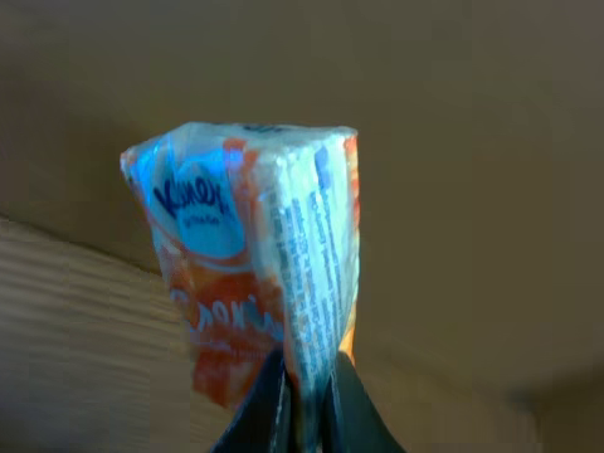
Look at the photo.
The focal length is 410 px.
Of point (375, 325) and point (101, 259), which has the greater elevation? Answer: point (375, 325)
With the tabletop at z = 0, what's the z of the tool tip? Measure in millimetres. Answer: approx. 162 millimeters
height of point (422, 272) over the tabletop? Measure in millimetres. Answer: approx. 107 millimeters
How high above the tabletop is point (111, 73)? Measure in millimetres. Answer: approx. 107 millimeters
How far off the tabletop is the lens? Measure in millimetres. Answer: approx. 231 millimeters
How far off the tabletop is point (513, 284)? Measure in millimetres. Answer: approx. 144 millimeters
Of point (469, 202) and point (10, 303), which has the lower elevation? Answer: point (10, 303)
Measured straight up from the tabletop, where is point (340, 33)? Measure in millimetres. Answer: approx. 188 millimeters
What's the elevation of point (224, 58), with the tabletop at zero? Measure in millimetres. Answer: approx. 146 millimeters
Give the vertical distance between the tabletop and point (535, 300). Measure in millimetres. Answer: approx. 144 millimeters
